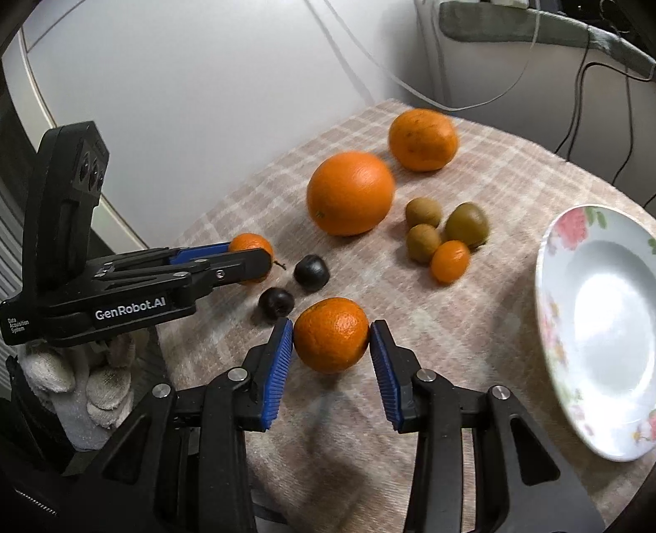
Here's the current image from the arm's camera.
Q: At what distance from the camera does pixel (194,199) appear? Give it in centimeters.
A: 32.1 cm from the camera.
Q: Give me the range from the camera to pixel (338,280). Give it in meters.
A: That's 0.182 m.
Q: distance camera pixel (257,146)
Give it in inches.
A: The depth is 12.9 in.
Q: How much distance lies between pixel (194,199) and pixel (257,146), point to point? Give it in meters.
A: Best guess: 0.117 m.
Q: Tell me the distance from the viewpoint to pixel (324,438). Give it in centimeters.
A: Somewhere near 11.5 cm.
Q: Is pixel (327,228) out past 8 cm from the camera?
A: Yes.
